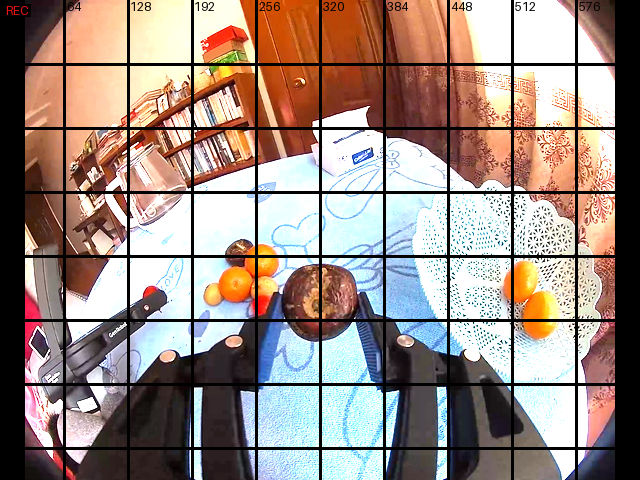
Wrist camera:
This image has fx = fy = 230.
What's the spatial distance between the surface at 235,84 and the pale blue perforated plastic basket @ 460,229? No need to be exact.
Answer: Approx. 51 inches
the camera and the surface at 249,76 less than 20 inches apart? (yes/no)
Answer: No
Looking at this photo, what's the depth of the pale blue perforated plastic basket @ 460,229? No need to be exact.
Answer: Approx. 8 inches
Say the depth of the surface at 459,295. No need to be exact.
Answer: Approx. 7 inches
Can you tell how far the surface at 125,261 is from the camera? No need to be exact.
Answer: Approx. 14 inches
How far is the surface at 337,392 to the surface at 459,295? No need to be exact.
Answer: Approx. 6 inches
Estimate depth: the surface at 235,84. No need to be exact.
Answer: Approx. 38 inches
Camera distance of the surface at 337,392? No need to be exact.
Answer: Approx. 6 inches
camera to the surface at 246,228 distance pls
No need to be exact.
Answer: Approx. 13 inches
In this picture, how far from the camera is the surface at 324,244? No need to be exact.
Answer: Approx. 11 inches
